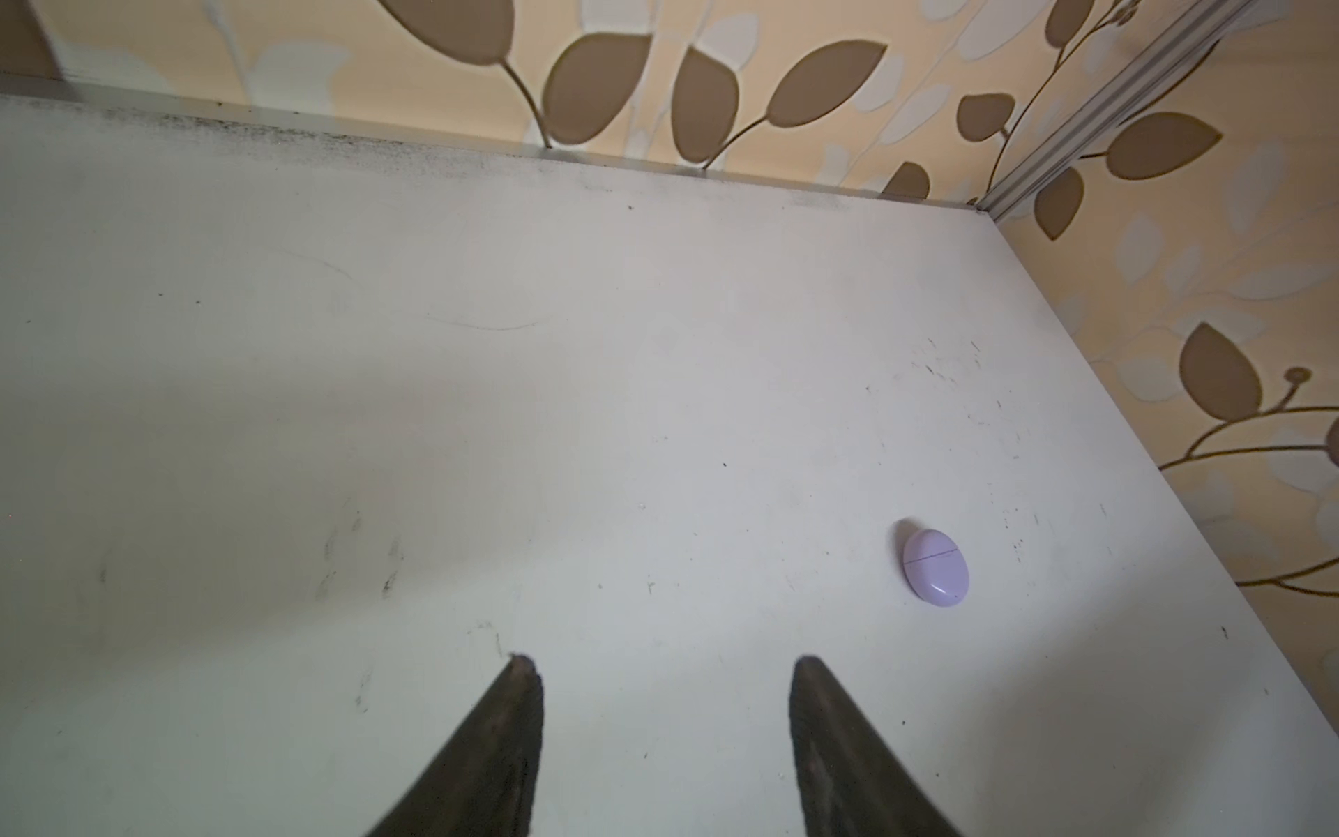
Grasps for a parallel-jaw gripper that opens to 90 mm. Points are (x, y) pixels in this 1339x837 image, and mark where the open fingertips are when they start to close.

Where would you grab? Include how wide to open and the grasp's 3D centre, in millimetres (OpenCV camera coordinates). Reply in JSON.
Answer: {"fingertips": [[907, 520], [947, 625]], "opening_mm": 70, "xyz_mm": [186, 104, 338]}

